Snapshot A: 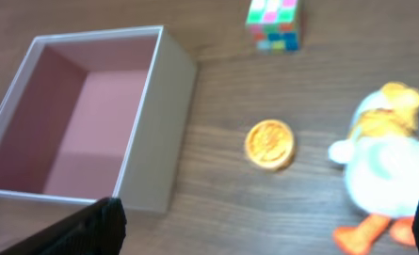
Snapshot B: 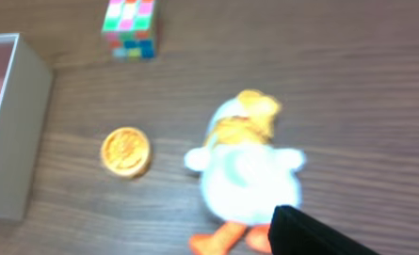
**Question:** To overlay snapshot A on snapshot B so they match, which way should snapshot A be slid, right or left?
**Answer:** left

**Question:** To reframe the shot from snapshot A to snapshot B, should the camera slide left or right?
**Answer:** right

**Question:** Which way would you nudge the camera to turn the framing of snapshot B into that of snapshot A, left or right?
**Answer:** left

